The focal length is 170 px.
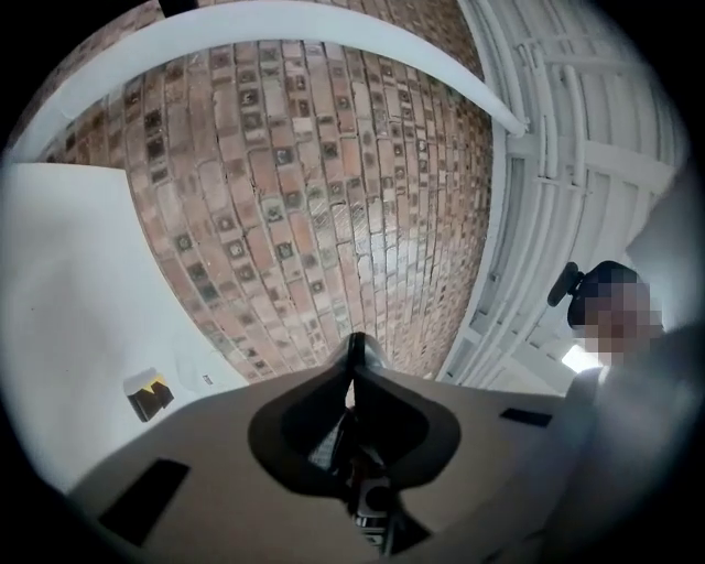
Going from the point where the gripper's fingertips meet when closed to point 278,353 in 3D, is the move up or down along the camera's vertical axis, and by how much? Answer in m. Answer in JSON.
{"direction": "down", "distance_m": 0.265}

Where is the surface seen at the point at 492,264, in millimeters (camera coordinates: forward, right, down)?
(1706, 1797, -173)

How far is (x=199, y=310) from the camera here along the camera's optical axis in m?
0.432

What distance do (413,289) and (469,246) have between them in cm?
59.4

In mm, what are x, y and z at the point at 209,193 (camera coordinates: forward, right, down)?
(333, -365, -224)

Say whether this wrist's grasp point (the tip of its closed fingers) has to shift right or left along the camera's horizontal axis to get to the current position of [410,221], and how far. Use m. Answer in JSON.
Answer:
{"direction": "right", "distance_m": 0.259}

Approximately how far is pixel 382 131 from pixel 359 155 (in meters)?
0.140

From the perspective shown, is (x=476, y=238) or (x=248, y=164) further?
(x=476, y=238)

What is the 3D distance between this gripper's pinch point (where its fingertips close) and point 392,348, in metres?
1.102

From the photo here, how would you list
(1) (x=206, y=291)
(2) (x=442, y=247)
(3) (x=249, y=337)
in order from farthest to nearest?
1. (2) (x=442, y=247)
2. (3) (x=249, y=337)
3. (1) (x=206, y=291)

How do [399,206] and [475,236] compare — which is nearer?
[399,206]

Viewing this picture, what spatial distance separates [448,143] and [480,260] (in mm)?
1028

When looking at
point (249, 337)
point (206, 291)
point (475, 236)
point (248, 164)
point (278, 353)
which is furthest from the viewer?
point (475, 236)

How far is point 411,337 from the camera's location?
44.85 inches

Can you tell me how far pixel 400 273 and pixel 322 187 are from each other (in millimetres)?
525

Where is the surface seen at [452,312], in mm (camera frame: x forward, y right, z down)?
(1332, 916, 299)

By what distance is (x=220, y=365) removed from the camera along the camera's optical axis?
0.494 m

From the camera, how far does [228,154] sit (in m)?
0.316

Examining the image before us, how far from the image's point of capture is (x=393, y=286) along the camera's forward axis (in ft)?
2.643

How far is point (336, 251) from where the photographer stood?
58.5 cm

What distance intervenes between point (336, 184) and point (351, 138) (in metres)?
0.164

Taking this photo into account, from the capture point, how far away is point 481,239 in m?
1.094

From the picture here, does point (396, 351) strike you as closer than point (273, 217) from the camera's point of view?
No

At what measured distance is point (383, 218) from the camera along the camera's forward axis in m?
0.618

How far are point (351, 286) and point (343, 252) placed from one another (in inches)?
6.14

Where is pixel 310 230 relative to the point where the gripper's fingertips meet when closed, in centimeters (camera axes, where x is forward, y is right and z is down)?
(40.0, -13.2, -20.6)

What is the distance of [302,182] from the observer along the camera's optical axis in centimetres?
43.8
